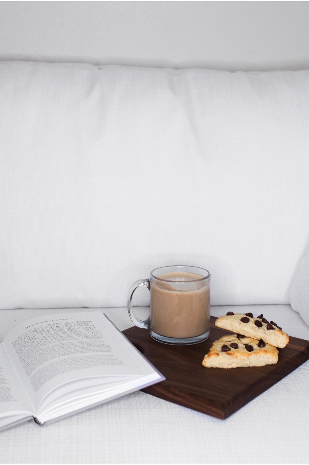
The clear glass mug handle @ 130,303 is bigger or the chocolate chip scone @ 239,353 is bigger? Answer in a sentence. bigger is the chocolate chip scone
Tell me how far into the scene the clear glass mug handle @ 130,303 sits, measured from the camera. I need it in mm. Tell me briefly. Estimated at 884 mm.
